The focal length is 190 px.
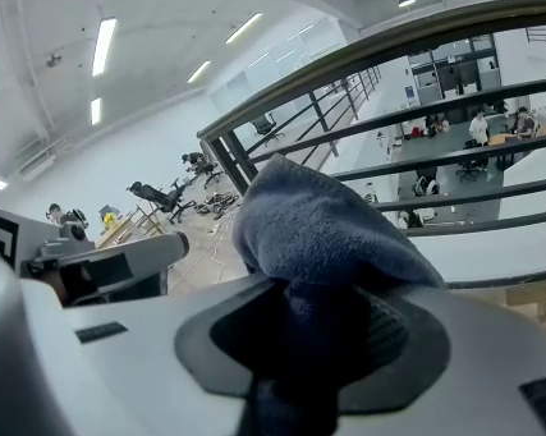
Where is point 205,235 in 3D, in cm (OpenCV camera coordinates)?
(-95.3, 26.6, 278.6)

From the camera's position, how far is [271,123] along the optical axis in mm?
5510

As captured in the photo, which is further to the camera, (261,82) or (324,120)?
(261,82)

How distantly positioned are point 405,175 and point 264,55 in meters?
6.121

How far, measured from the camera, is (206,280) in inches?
76.48

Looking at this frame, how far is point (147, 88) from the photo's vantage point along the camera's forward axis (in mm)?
5566

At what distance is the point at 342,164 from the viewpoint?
200.2 centimetres

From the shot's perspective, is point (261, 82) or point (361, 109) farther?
point (261, 82)

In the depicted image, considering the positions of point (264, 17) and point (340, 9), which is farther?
point (264, 17)

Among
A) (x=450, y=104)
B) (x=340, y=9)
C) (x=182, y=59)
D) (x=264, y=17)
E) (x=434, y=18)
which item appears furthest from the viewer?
(x=182, y=59)

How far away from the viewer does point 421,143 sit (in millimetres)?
6051

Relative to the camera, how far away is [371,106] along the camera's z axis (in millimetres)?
3201

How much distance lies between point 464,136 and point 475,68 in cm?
300.4

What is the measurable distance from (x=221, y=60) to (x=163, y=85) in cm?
242.2

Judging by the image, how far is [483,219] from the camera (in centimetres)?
288.0

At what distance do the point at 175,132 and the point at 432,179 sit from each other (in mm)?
8478

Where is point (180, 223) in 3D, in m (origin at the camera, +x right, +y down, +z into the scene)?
(-1.850, 0.145, 3.895)

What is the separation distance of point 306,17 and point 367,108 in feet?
11.174

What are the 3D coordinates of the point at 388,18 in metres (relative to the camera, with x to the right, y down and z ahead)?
(3.973, -7.188, 3.897)

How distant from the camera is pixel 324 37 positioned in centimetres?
376.9

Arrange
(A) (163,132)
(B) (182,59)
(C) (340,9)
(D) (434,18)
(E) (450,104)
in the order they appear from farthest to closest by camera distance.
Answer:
(A) (163,132), (B) (182,59), (C) (340,9), (E) (450,104), (D) (434,18)

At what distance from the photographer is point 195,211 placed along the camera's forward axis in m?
3.925

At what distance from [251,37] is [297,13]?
6.036 feet
